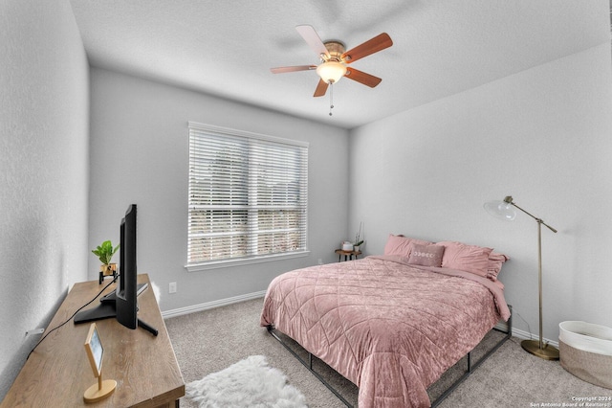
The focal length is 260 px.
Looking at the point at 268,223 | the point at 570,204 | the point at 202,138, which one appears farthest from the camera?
the point at 268,223

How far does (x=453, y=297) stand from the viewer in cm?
211

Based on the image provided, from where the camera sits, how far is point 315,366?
215 centimetres

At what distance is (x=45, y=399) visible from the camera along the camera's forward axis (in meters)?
0.73

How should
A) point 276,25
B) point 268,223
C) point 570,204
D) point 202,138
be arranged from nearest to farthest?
point 276,25, point 570,204, point 202,138, point 268,223

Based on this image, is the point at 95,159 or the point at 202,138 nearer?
the point at 95,159

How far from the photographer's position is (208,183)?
11.0 feet

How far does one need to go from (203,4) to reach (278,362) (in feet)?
9.13

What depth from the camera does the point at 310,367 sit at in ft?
6.82

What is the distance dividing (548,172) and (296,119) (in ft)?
10.3

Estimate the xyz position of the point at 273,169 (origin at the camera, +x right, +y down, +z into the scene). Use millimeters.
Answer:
(-475, -518, 3928)

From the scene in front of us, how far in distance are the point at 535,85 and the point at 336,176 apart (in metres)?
2.75

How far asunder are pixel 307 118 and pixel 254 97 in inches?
42.4

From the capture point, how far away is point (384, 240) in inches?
163

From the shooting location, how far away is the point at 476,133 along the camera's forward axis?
3121 mm

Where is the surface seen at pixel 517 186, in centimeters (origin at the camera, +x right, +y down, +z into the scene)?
(224, -19, 279)

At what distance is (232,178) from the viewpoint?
139 inches

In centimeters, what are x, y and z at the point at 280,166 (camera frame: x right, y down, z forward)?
(-38, -57, 399)

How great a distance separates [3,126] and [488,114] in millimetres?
3820

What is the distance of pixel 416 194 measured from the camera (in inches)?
147

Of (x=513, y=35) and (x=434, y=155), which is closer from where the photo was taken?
(x=513, y=35)

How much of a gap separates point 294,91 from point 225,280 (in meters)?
2.54

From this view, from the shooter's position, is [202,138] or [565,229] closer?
[565,229]
